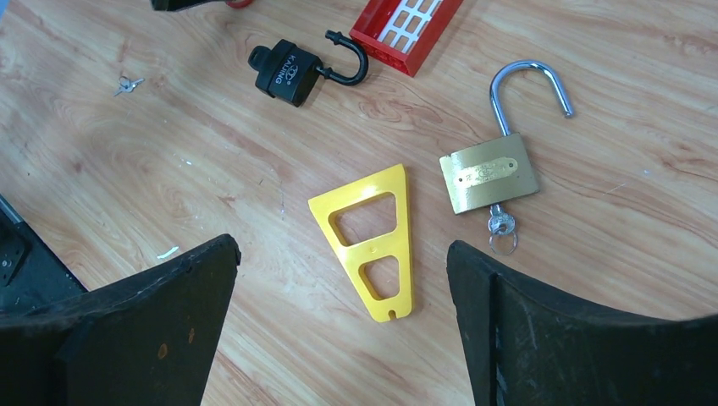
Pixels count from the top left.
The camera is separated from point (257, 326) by 36.3 centimeters.
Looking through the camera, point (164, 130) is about 44.3 centimeters away.
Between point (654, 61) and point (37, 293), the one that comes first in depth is point (654, 61).
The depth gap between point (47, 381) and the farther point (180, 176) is 36.4 centimeters.
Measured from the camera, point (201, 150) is 41.7 centimeters away.
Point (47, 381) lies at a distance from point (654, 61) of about 37.3 centimeters.
